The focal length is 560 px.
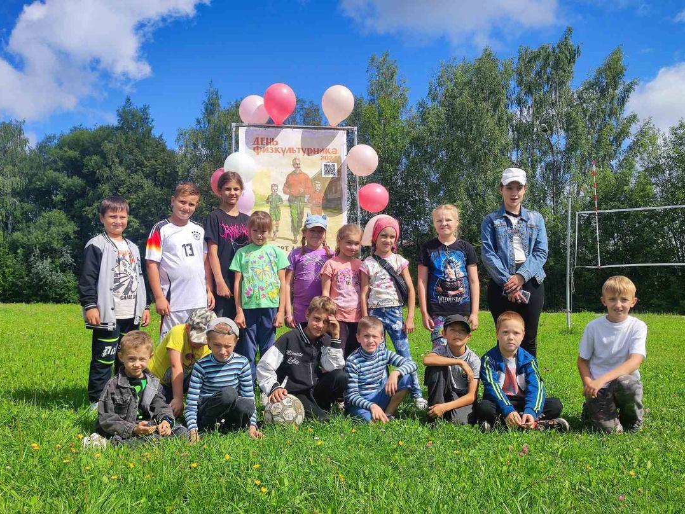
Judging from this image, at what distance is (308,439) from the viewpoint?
11.4ft

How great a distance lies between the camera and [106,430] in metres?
3.50

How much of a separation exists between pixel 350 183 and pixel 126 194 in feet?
55.4

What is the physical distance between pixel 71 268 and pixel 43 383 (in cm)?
3217

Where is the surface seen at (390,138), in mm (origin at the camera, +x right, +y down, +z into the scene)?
(2526, -6284, 29423)

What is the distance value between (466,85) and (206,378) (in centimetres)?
2494

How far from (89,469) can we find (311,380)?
6.19 feet

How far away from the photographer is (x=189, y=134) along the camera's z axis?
3384 centimetres

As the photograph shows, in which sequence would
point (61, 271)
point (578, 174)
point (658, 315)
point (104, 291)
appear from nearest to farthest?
point (104, 291) < point (658, 315) < point (578, 174) < point (61, 271)

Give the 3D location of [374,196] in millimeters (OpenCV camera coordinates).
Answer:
(568, -1054, 9735)

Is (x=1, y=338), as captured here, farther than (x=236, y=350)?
Yes

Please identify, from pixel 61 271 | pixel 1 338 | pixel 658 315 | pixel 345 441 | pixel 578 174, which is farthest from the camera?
pixel 61 271

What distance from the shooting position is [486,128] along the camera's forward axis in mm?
25472

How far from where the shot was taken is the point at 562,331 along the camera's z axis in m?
11.3

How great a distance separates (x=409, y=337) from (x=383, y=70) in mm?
22886

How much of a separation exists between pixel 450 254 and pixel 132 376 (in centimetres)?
274

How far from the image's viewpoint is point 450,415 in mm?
4110

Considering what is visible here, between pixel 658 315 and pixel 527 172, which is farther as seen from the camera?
pixel 527 172

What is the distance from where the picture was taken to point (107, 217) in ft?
14.5

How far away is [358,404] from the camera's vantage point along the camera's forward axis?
164 inches

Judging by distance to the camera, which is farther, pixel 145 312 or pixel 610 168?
pixel 610 168

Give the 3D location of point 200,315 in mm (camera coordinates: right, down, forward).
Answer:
(-1052, 430, 4101)

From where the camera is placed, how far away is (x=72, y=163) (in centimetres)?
3711
